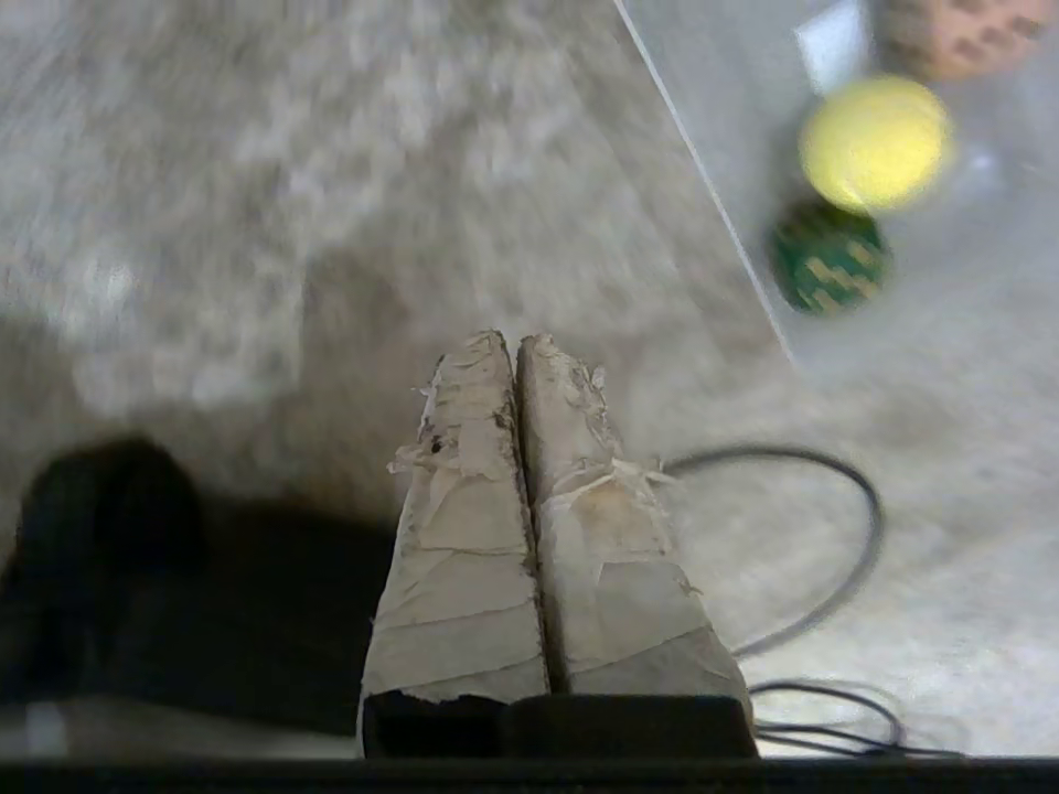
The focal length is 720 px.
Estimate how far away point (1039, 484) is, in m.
0.576
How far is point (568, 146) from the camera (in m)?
0.417
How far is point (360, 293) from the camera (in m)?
0.479
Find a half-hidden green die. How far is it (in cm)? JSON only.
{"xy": [827, 246], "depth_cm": 39.4}
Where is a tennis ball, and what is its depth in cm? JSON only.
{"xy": [876, 130], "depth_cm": 35.5}
